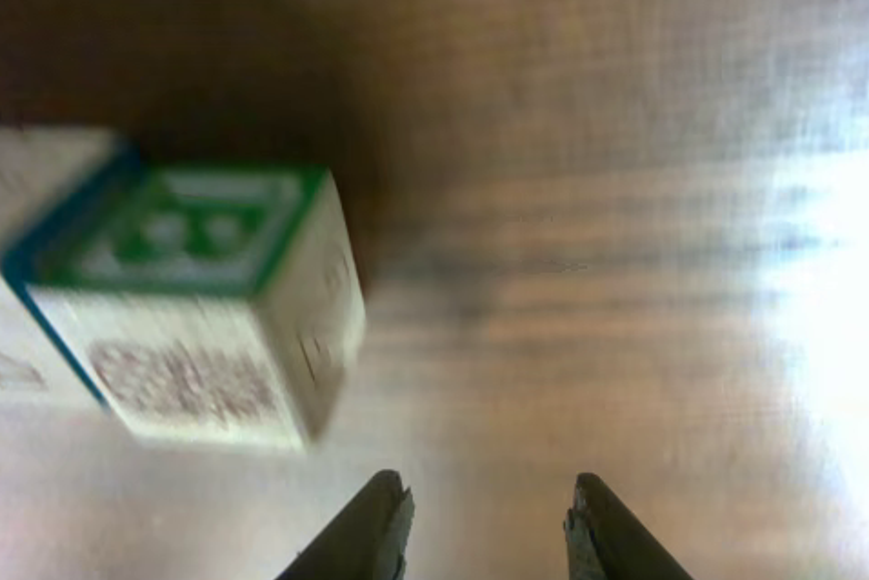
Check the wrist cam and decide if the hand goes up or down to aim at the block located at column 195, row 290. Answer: Head up to aim at the block located at column 195, row 290.
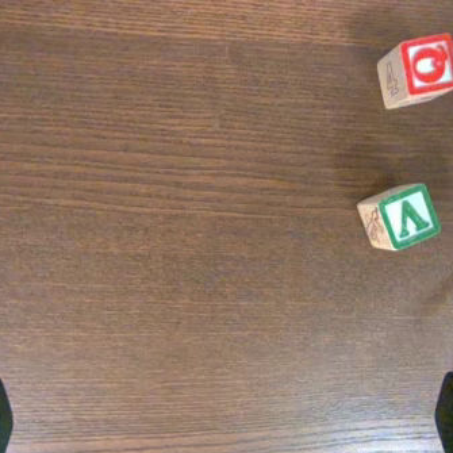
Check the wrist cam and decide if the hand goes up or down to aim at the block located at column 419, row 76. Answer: Head up to aim at the block located at column 419, row 76.
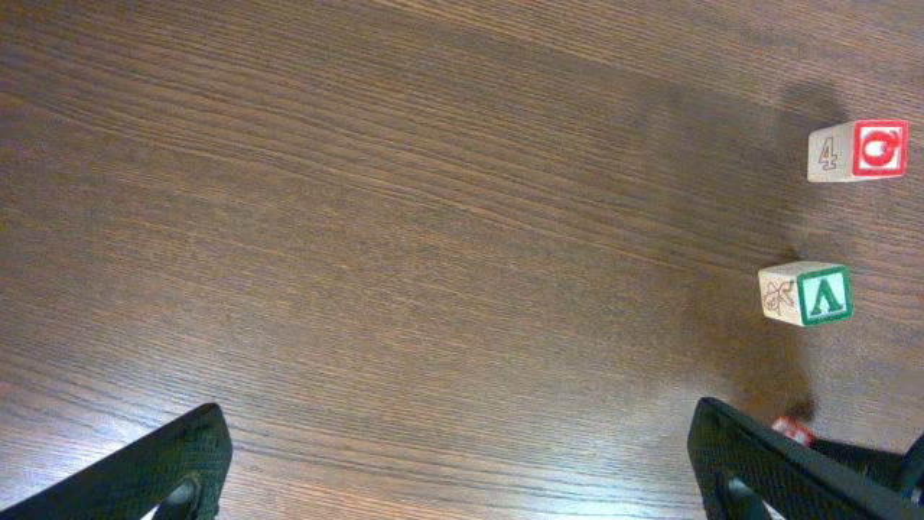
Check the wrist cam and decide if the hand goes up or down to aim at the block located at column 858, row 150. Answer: Head up to aim at the block located at column 858, row 150.
